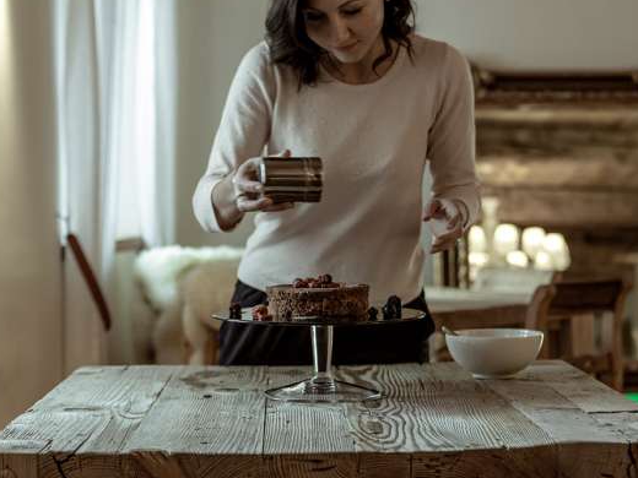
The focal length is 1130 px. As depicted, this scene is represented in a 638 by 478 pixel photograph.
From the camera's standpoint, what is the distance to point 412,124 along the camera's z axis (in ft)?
5.68

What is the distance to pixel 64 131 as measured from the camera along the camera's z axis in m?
3.14

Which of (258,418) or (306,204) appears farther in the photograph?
(306,204)

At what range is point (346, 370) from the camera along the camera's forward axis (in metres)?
1.70

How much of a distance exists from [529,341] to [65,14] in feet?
6.47

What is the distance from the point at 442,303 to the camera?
3270mm

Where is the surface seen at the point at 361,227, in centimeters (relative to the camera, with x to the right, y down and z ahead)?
(6, -2, 170)

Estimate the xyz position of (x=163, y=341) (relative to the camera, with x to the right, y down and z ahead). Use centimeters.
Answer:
(-49, 32, 351)

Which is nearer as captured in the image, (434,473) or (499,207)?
(434,473)

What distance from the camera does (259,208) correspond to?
1540mm

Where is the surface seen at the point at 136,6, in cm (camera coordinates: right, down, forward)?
(-63, -80, 389)

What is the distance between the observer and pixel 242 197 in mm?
1552

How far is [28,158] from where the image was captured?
9.15 feet

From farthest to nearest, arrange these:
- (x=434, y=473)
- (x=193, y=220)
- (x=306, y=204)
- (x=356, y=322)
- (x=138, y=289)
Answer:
(x=193, y=220) → (x=138, y=289) → (x=306, y=204) → (x=356, y=322) → (x=434, y=473)

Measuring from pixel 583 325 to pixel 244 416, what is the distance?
109 inches

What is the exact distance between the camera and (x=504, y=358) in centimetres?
160

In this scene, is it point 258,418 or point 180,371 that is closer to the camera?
point 258,418

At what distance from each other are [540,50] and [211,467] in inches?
148

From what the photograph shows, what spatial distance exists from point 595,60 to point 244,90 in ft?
10.5

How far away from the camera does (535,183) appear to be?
461cm

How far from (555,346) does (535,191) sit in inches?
43.2

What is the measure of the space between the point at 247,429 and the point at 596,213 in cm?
357

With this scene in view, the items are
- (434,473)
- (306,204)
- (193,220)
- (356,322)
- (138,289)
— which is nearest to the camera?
(434,473)
